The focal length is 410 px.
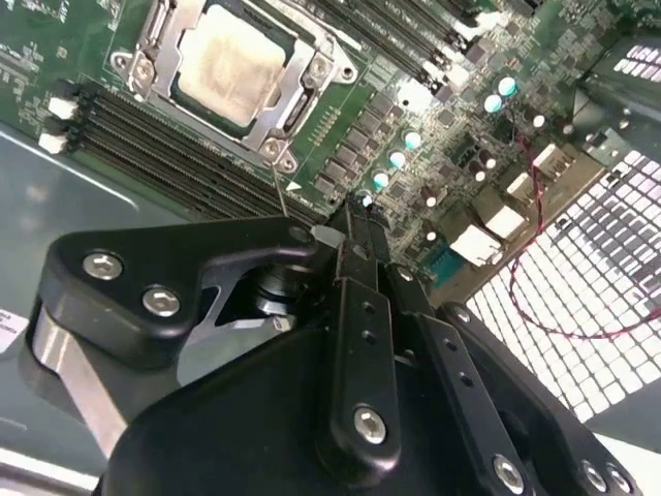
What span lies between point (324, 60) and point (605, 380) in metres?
0.17

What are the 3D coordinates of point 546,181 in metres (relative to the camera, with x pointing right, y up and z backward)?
(0.111, 0.033, -0.206)

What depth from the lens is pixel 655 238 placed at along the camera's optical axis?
0.15m

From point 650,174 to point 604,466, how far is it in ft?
0.43

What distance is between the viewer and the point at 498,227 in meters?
0.21

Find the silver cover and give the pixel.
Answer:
[298, 102]

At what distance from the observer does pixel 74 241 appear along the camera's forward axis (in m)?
0.07

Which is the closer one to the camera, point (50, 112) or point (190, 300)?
point (190, 300)

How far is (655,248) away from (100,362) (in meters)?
0.17

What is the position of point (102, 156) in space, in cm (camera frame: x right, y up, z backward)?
(-12.1, 4.8, -21.8)

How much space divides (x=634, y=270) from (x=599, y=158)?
64 mm

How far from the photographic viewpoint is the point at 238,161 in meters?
0.22

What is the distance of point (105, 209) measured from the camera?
21.3cm

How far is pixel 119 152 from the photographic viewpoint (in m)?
0.22

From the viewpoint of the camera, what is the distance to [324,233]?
0.13 meters

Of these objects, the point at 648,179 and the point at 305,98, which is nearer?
the point at 648,179

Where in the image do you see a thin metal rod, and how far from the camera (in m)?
(279, 191), 0.225 m

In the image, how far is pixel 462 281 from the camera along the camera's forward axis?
23.2 centimetres

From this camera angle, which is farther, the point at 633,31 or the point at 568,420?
the point at 633,31
